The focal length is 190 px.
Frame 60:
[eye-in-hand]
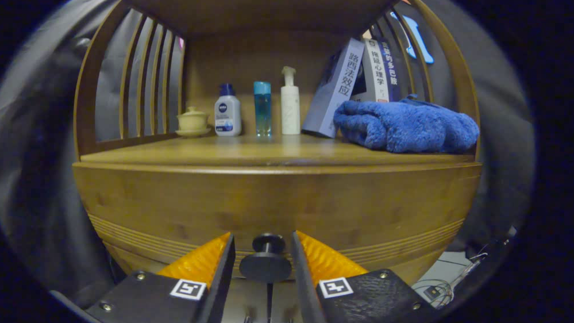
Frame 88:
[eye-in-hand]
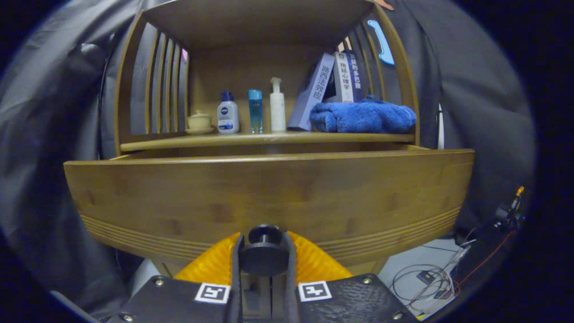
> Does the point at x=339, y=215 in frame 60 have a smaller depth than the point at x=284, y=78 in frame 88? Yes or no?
Yes
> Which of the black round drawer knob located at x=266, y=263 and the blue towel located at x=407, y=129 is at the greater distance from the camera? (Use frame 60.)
blue towel
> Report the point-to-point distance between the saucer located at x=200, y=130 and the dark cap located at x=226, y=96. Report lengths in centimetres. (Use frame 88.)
13.8
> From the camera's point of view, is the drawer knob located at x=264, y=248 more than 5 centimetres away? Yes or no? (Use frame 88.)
Yes
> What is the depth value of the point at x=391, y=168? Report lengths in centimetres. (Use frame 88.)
14.8
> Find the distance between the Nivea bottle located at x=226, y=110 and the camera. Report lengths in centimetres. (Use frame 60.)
38.7
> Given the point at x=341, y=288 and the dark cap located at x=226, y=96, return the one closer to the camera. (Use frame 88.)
point at x=341, y=288
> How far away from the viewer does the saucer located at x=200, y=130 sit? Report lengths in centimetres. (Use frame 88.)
48.9
